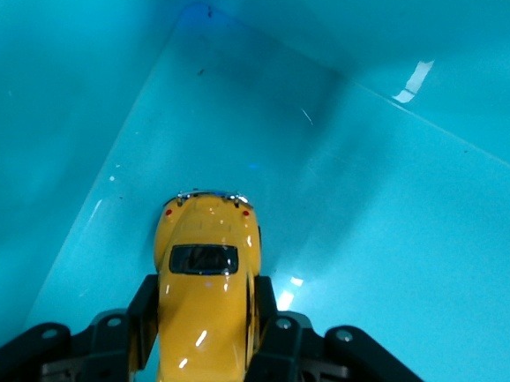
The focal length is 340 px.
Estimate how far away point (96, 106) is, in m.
0.143
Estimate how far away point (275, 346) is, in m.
0.104
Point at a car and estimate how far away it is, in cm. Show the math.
Position in the image: (207, 249)
Edges: (158, 286), (254, 286)
Apparent span = 254 - 158 = 96 px
Actual span ≈ 3.9 cm
Distance = focal length * actual span / apparent span = 340 * 3.9 / 96 = 13.8 cm
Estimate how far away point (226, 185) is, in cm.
16.9
